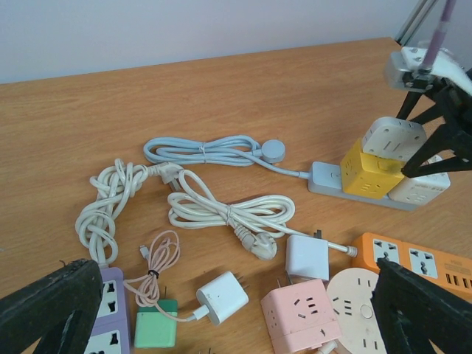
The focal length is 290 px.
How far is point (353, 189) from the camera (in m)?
0.408
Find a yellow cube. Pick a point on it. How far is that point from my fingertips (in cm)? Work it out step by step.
Where the fingertips would meet: at (235, 277), depth ≈ 9.5 cm
Yellow cube: at (369, 176), depth ≈ 38.1 cm
Forward = object depth − fingertip depth = 38.1 − 9.5 = 28.6 cm
Right of the fingertips ≈ 18.0 cm
Down from the fingertips ≈ -3.2 cm
Total distance = √(forward² + right² + down²) = √(28.6² + 18.0² + (-3.2)²) = 33.9 cm
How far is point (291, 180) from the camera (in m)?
0.454
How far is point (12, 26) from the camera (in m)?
0.431
